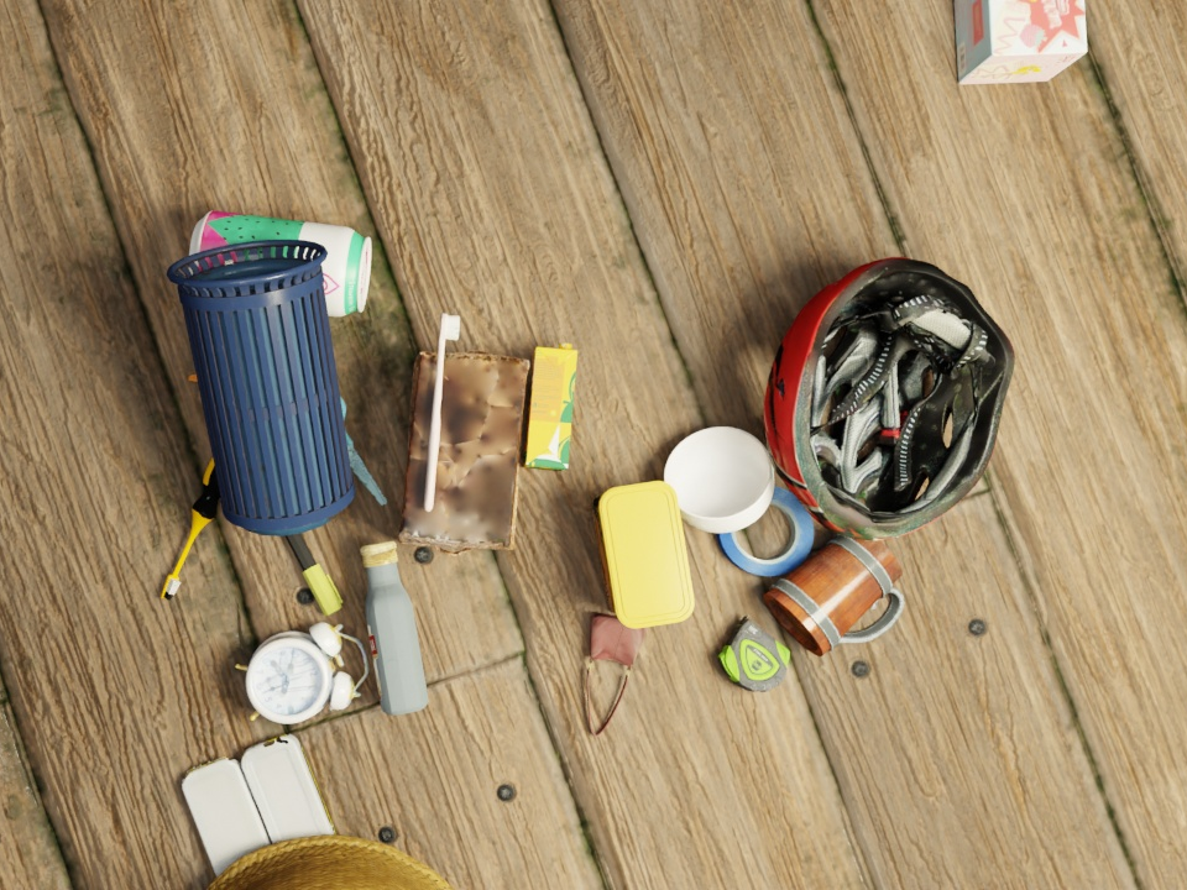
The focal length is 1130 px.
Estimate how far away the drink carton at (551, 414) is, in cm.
111.7
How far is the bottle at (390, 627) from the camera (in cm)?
110.1
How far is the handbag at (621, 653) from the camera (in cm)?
112.4
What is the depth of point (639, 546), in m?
1.05
